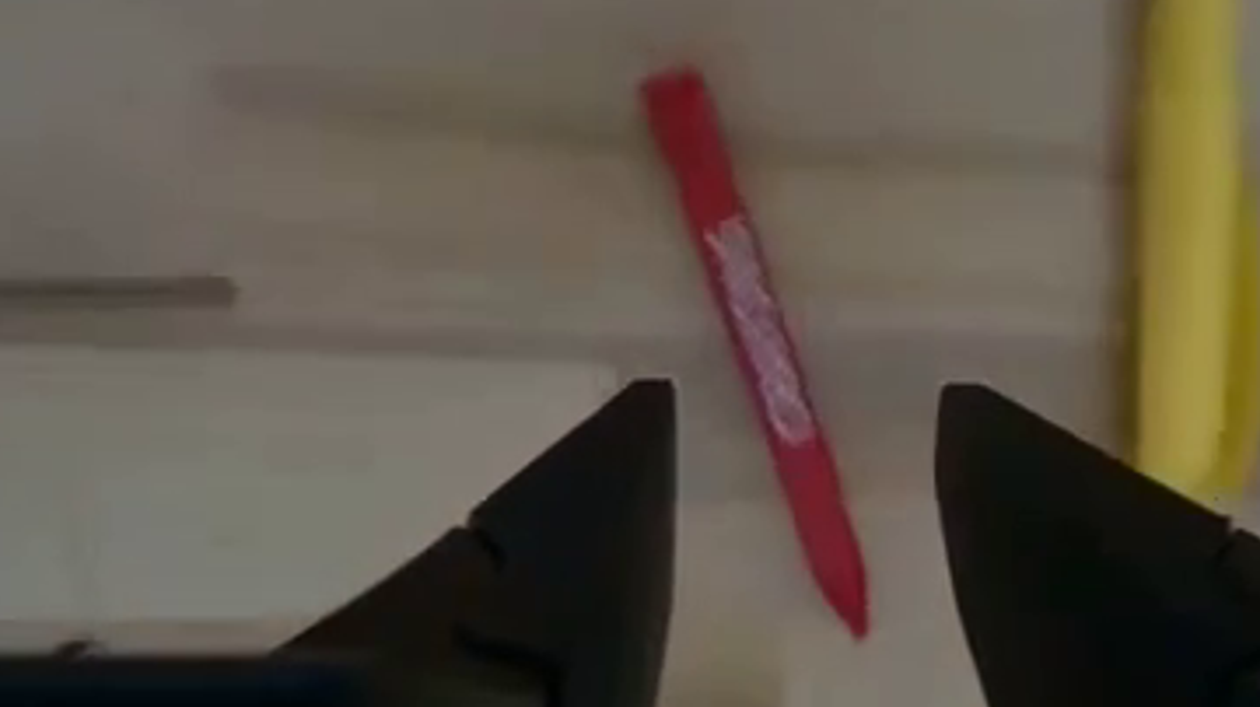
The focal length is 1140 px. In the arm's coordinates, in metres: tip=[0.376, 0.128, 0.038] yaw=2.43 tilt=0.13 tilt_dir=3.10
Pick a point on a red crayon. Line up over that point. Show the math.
Red crayon: pixel (754, 337)
Where the gripper would land: (758, 294)
Gap right in the image ≈ -0.001 m
Gap up in the image ≈ -0.007 m
Image right, in the arm's axes = (cos(yaw), sin(yaw)) = (cos(2.43), sin(2.43)) = (-0.757, 0.653)
Image up, in the arm's axes = (-sin(yaw), cos(yaw)) = (-0.653, -0.757)
Move = gap right × image right + gap up × image up = -0.001 × (-0.757, 0.653) + (-0.007) × (-0.653, -0.757) = (0.005, 0.005) m
Target = tip + move = (0.376, 0.128) + (0.005, 0.005) = (0.381, 0.133) m
Distance to move = √(0.005² + 0.005²) = 0.007 m
Lined up already (within 0.02 m)? 0.007 < 0.02, so yes
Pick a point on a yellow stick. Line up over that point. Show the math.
Yellow stick: pixel (1191, 61)
Where the gripper would land: (758, 294)
Gap right in the image ≈ 0.053 m
Gap up in the image ≈ 0.032 m
Image right, in the arm's axes = (cos(yaw), sin(yaw)) = (cos(2.43), sin(2.43)) = (-0.757, 0.653)
Image up, in the arm's axes = (-sin(yaw), cos(yaw)) = (-0.653, -0.757)
Move = gap right × image right + gap up × image up = 0.053 × (-0.757, 0.653) + 0.032 × (-0.653, -0.757) = (-0.061, 0.010) m
Target = tip + move = (0.376, 0.128) + (-0.061, 0.010) = (0.315, 0.138) m
Distance to move = √((-0.061)² + 0.010²) = 0.062 m
Lined up already (within 0.02 m)? 0.062 ≥ 0.02, so no
